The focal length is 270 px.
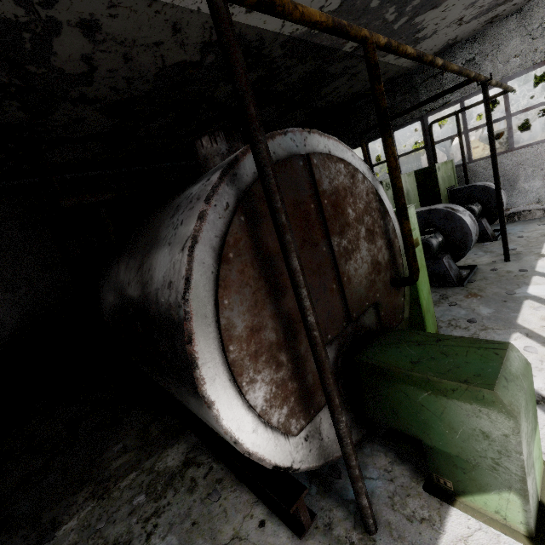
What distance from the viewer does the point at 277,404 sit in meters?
2.41

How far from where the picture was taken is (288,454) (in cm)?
253

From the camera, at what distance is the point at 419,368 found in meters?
2.43

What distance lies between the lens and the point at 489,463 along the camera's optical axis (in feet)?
7.11

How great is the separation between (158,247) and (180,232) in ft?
1.64

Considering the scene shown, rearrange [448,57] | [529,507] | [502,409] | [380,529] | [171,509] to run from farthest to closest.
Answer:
[448,57] > [171,509] > [380,529] > [529,507] > [502,409]

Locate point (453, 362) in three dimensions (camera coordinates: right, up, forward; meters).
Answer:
(1.57, -0.78, 2.37)

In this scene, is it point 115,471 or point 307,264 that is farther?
point 115,471

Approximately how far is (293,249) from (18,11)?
5.80 metres

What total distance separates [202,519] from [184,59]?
8380mm

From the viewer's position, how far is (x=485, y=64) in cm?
974

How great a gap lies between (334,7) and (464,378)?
779cm

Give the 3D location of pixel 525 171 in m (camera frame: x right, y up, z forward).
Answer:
(9.28, 3.69, 9.98)

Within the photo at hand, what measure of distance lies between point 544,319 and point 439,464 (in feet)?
12.4

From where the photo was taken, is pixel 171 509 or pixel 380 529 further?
pixel 171 509

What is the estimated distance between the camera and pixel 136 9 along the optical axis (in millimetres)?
4621

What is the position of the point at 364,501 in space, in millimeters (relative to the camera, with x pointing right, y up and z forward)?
(810, -2012, 2389)

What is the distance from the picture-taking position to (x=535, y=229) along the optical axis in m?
9.03

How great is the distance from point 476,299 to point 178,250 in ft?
21.0

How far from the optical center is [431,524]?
2.41 meters

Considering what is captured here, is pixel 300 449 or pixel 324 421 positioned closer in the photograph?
pixel 300 449

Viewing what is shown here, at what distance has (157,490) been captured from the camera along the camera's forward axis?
3607mm

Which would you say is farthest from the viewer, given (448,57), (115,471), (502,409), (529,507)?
(448,57)
